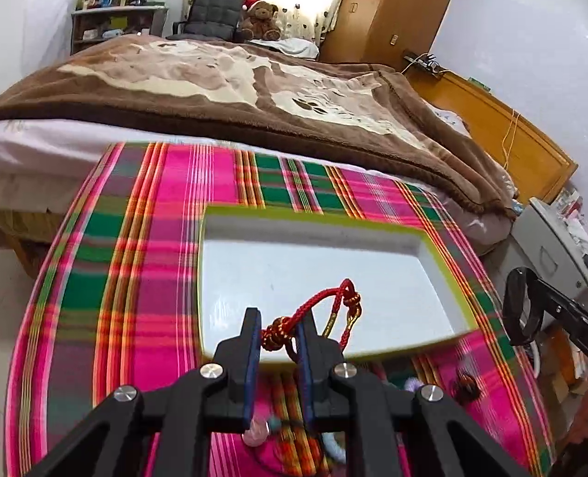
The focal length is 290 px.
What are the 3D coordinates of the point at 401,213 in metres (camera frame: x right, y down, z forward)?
(0.170, -0.040, 0.426)

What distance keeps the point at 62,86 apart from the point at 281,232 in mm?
621

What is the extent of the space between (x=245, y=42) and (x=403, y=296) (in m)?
2.290

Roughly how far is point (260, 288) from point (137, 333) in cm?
11.2

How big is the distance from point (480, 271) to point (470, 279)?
0.046 m

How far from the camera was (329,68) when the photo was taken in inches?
63.72

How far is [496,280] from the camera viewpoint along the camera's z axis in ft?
2.904

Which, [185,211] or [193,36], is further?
[193,36]

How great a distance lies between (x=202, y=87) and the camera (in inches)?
28.23

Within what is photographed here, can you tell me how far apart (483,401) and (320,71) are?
1722 mm

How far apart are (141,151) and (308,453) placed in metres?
0.386

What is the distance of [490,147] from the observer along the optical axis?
1.221 metres

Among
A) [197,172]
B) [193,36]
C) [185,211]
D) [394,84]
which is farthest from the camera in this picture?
[193,36]

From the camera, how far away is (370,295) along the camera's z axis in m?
0.280

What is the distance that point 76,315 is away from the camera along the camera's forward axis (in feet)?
0.541

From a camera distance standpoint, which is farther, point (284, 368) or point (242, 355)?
point (284, 368)

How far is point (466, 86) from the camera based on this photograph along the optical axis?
1.349 m

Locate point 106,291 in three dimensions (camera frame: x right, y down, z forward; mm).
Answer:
(-150, 42, 190)

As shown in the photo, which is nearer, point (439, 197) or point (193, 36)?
point (439, 197)

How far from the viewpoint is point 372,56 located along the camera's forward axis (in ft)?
5.494

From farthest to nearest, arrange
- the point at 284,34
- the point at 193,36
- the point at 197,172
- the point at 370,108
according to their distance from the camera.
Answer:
the point at 284,34, the point at 193,36, the point at 370,108, the point at 197,172

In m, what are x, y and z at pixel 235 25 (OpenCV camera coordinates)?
(-0.450, -1.756, 1.812)

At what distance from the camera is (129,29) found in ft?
4.988
